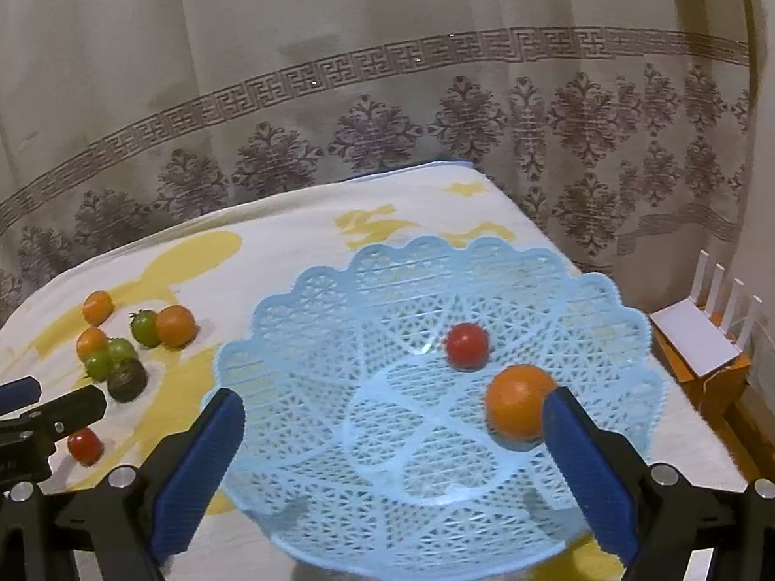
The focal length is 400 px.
Putting the dark wrinkled fruit at (127, 379) and the orange fruit at (515, 393) in a lunchbox without changing their sideways order in the image, on which side does the orange fruit at (515, 393) end up: left or right?
right
Which fits the blank to make this false, closer to or farther from: 'the orange fruit at (515, 393) is ___ the camera than the dark wrinkled fruit at (127, 379)'?
farther from
If the dark wrinkled fruit at (127, 379) and the orange fruit at (515, 393) swapped places, on which side of the orange fruit at (515, 393) would the dark wrinkled fruit at (127, 379) then be in the image, right or left?
right
